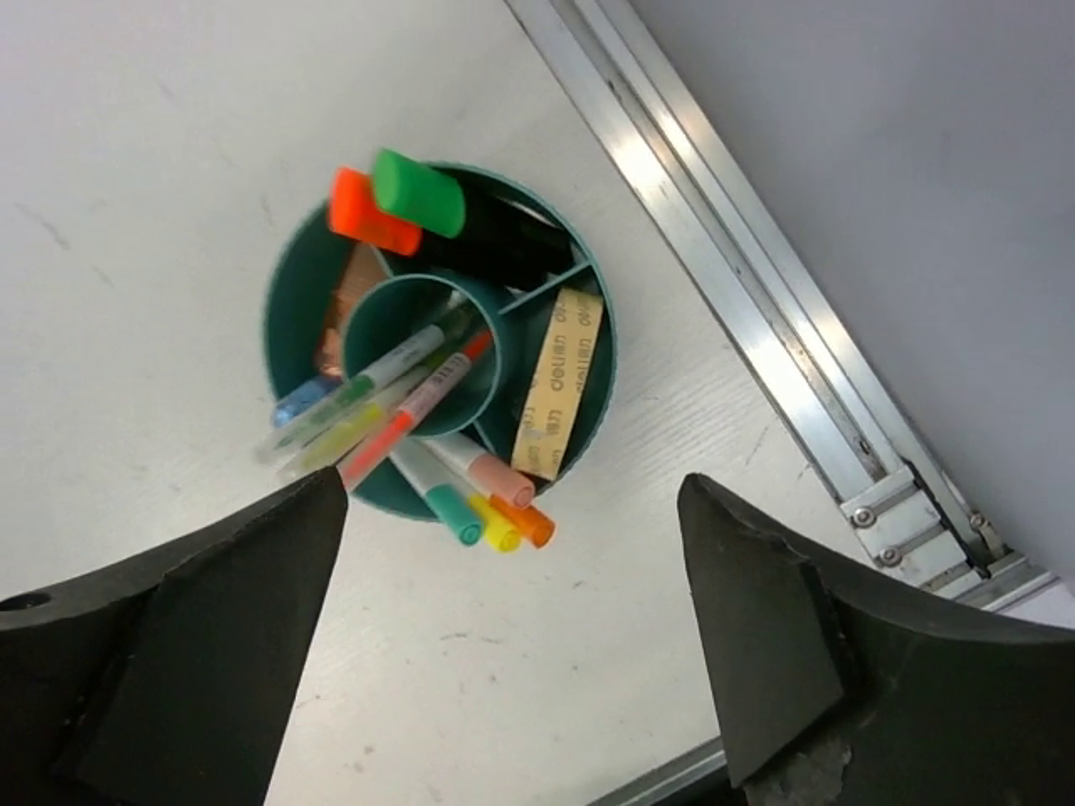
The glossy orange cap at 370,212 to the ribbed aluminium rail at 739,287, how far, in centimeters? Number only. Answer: 20.9
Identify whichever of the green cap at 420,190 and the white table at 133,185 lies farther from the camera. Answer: white table
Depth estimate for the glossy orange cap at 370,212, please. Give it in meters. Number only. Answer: 0.249
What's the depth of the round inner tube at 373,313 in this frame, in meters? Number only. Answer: 0.260
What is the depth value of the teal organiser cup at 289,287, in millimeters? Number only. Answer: 285
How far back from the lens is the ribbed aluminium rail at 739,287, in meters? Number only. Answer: 0.363
